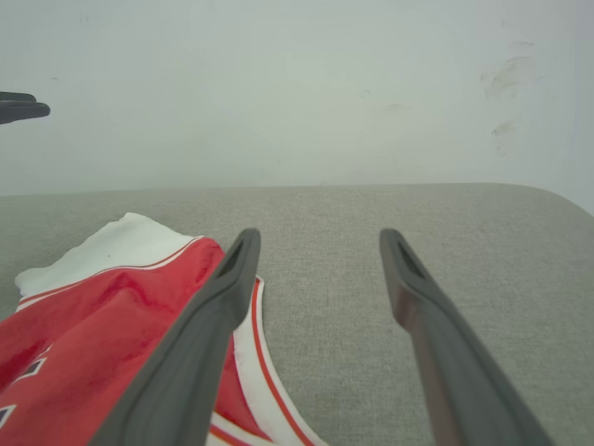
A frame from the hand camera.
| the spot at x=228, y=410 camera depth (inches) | 7.0 |
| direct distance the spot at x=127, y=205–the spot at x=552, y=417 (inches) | 19.1 |
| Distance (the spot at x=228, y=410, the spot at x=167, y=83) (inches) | 22.8 |
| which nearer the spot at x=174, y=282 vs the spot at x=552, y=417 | spot at x=552, y=417 |
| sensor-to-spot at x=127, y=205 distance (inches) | 16.8 |
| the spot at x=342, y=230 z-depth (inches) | 12.8 |
